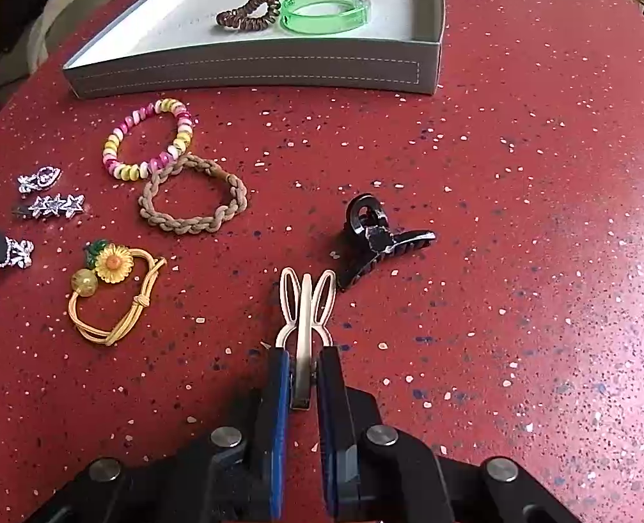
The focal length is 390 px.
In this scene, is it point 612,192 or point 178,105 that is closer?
point 612,192

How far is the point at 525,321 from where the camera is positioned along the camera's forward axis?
140 mm

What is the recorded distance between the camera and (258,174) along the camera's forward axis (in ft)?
0.64

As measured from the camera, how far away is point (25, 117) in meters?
0.29

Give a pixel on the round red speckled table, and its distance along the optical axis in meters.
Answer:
[566, 273], 0.148 meters

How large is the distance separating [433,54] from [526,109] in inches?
2.65

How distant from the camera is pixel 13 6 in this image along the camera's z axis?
72.4 cm

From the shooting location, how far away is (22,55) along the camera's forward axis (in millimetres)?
821

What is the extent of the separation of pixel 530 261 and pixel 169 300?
158 mm

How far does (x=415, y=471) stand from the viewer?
6.3 cm

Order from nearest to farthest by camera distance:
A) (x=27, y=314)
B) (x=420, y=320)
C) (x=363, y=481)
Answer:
(x=363, y=481) < (x=420, y=320) < (x=27, y=314)

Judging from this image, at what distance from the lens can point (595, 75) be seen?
22.1 cm

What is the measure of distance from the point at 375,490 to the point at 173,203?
0.561ft

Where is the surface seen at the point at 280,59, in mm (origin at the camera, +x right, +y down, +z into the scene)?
(-24, -122, 214)

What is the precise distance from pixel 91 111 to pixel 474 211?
28.7 centimetres

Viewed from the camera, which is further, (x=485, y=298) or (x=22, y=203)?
(x=22, y=203)

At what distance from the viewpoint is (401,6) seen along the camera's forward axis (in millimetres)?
283

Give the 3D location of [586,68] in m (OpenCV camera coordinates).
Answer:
(0.206, -0.147, 0.226)

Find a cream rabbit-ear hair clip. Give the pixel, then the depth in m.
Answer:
[307, 308], 0.140 m
